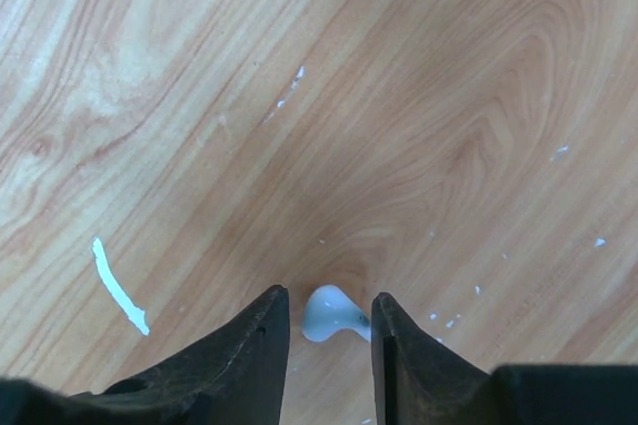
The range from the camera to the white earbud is 15.4 centimetres.
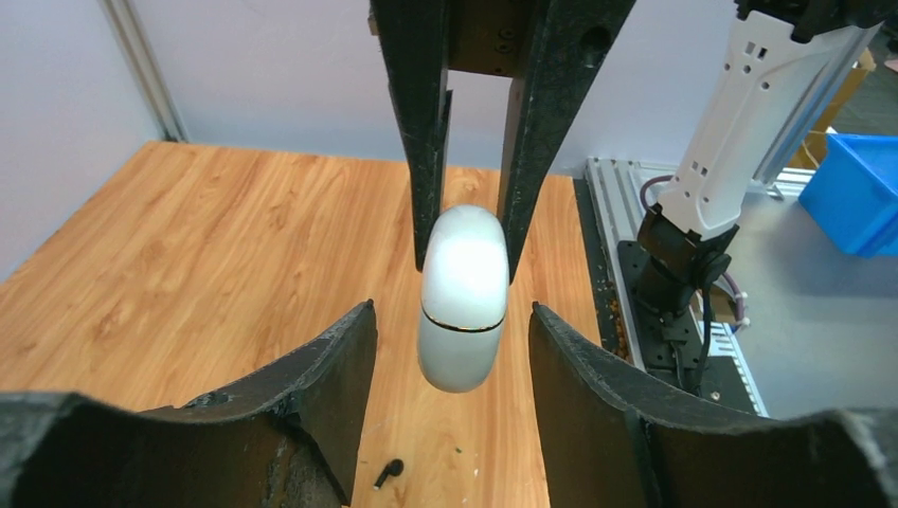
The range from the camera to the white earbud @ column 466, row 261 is 11.5 centimetres.
